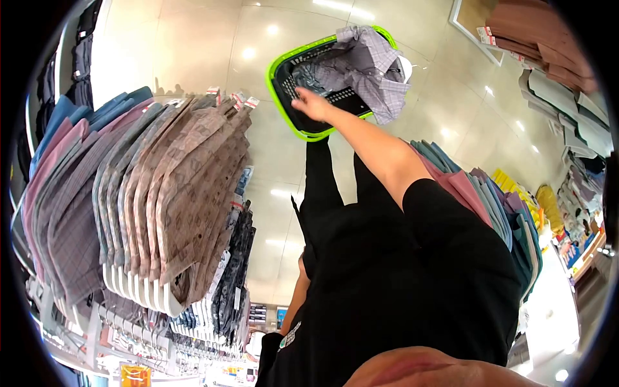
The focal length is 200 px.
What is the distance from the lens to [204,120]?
0.327 meters

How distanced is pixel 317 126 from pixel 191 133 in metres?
0.526

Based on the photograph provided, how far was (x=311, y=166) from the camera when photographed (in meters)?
0.900

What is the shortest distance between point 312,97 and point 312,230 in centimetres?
41.4

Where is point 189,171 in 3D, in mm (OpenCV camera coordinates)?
(-211, -50, 280)

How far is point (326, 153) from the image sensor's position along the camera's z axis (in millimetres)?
1003

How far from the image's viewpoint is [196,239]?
393mm

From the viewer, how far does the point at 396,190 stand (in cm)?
34.7

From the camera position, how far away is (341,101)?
908 millimetres

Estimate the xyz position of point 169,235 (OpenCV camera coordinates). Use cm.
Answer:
(-23.7, 5.4, 25.7)

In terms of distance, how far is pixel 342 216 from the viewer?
24.99 inches

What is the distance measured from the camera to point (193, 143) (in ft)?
0.949

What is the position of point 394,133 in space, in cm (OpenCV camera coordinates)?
(55.7, -47.5, 125.1)

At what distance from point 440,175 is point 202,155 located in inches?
28.65

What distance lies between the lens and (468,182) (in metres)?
0.510

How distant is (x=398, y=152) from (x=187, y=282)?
553 mm
